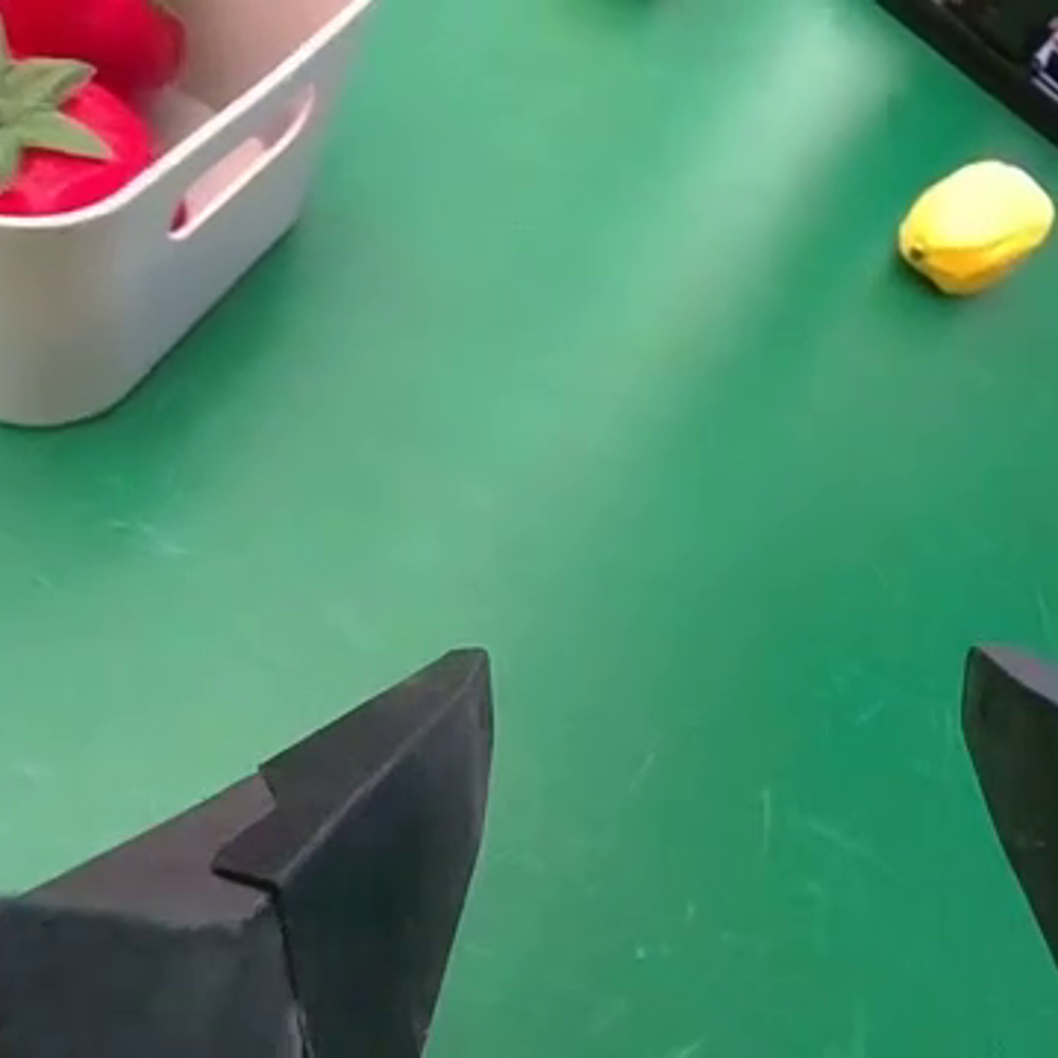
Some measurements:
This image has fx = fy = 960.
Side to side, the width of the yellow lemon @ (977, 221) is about 59 millimetres.
